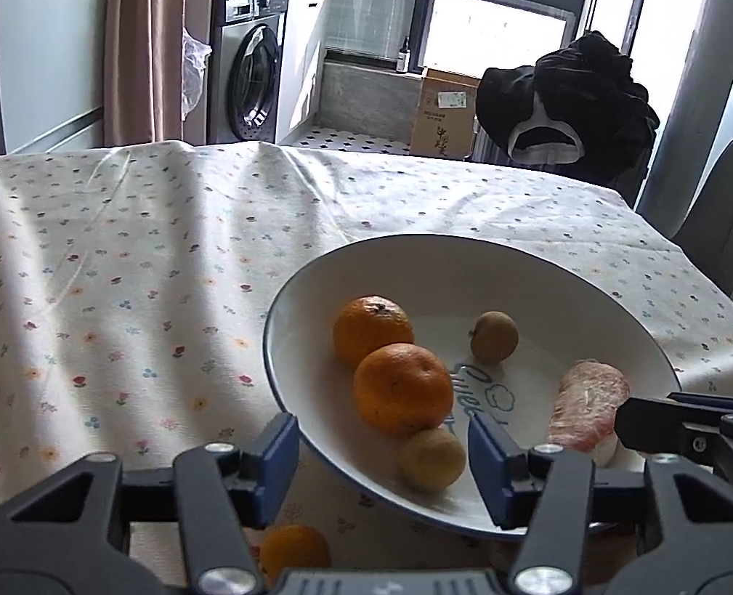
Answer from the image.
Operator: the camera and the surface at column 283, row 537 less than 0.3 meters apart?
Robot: Yes.
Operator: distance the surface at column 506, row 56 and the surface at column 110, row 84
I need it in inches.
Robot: Somewhere around 87.3 inches.
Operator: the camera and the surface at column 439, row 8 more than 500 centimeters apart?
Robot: No.
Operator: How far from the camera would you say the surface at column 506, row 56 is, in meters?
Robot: That's 2.626 meters.
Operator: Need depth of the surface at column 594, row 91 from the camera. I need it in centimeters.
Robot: The surface at column 594, row 91 sits about 111.0 centimeters away.
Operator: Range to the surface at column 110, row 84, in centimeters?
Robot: Its depth is about 104.6 centimeters.
